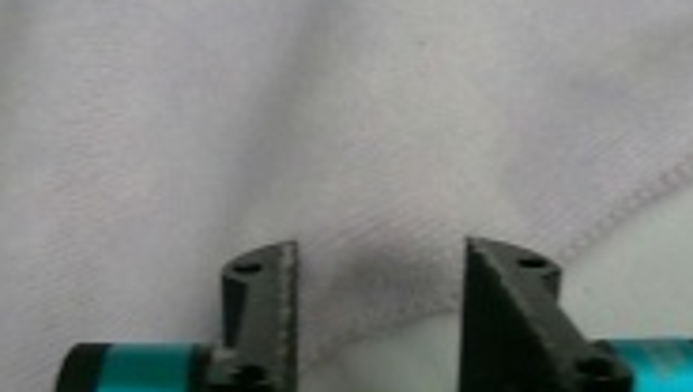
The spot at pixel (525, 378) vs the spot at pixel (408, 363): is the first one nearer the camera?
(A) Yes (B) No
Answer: (A)
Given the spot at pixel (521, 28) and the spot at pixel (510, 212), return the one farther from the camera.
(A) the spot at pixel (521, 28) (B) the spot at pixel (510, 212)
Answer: (A)
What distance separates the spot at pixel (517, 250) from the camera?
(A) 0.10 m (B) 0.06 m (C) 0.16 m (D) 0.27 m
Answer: (A)
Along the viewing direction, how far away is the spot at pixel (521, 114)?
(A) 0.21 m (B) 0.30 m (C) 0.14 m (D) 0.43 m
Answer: (C)
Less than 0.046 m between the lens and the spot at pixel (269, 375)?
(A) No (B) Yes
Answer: (A)
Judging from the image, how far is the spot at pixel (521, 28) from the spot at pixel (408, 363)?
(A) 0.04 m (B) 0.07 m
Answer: (B)
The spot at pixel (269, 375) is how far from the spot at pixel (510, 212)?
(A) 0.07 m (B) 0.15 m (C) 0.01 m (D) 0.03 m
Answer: (A)
